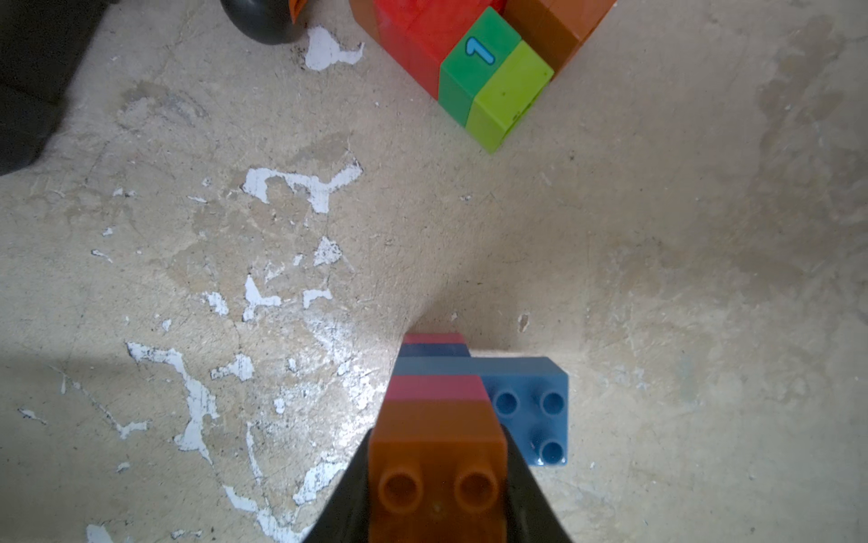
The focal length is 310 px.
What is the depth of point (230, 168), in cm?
16.0
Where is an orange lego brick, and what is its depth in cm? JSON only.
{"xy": [438, 442], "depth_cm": 7.0}
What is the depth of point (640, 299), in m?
0.167
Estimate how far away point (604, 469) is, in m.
0.170
